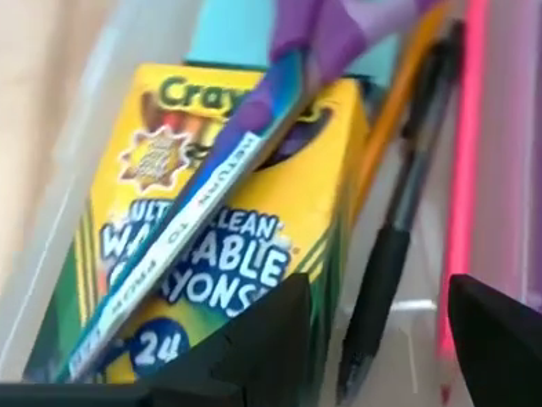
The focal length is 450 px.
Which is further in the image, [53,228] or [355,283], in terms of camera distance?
[53,228]

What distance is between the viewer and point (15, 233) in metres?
0.173

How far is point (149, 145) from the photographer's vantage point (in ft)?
0.437

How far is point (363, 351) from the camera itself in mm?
132

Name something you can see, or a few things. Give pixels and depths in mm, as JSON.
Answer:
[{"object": "crayon box", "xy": [189, 262], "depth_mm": 119}, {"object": "black pen", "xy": [390, 289], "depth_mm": 137}]

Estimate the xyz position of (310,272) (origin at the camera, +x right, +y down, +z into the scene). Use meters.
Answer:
(0.010, 0.017, 0.109)

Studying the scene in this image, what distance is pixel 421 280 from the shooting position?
0.138m

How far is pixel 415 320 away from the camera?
0.443ft

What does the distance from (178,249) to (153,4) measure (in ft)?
0.433

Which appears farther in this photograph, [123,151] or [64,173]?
[64,173]

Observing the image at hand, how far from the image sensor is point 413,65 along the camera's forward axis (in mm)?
159

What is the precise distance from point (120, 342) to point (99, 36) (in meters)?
0.136

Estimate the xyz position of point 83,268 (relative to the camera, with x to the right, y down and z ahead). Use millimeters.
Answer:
(-49, 17, 125)

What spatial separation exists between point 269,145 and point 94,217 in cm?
5.3

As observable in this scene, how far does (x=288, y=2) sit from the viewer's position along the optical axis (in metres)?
0.133

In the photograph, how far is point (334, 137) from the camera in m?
0.121

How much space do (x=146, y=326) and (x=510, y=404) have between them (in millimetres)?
85
